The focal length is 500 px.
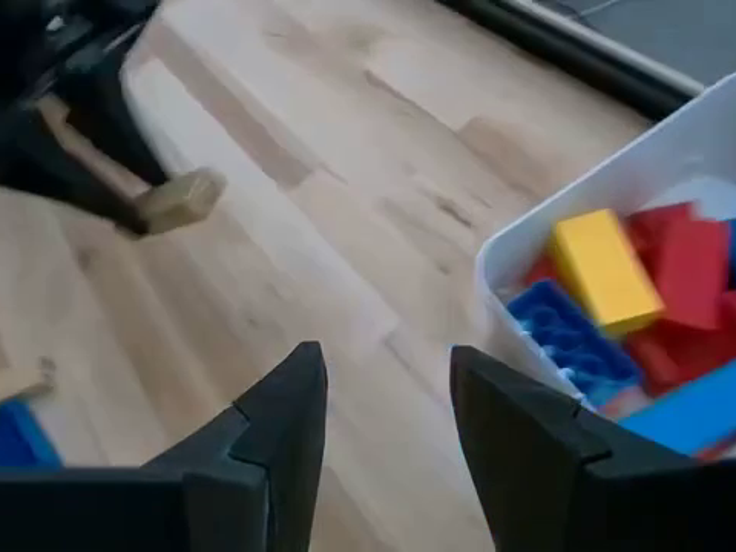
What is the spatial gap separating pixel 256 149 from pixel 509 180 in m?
0.214

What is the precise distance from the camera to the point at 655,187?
1.041 ft

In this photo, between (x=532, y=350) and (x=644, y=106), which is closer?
(x=532, y=350)

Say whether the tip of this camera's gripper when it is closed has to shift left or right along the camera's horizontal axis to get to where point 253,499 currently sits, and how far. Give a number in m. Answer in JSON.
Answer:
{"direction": "left", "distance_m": 0.017}

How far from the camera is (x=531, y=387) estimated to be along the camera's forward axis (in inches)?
3.28

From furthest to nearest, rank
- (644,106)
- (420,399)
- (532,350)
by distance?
(644,106) > (420,399) > (532,350)

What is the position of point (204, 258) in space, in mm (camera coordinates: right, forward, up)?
(-131, 392, 14)

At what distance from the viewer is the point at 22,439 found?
0.330 metres

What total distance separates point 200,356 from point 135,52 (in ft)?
1.252

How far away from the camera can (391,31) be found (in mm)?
459

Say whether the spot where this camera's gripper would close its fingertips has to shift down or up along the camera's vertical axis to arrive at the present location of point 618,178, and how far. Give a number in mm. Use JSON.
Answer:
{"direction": "up", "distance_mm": 73}

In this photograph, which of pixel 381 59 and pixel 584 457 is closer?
pixel 584 457

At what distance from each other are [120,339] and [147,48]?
1.135 feet

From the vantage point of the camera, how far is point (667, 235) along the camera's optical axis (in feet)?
0.885

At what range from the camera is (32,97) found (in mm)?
218

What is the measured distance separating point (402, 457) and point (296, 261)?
0.523 feet

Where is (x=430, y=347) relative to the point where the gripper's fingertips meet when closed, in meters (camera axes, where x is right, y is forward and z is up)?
(0.035, 0.213, -0.027)

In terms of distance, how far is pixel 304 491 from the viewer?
8.0cm

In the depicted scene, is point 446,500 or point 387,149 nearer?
point 446,500

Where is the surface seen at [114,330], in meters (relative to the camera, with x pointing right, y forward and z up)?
(-0.200, 0.380, -0.043)

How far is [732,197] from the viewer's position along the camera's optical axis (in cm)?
31.8

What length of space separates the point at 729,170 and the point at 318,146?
0.287 meters

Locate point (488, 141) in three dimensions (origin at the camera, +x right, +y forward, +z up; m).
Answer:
(0.091, 0.383, 0.102)

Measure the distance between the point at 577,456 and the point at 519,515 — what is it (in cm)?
1.9

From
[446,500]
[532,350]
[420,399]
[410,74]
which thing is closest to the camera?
[532,350]

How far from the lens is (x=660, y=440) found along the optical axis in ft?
0.746

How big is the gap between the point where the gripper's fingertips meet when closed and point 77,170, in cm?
19.6
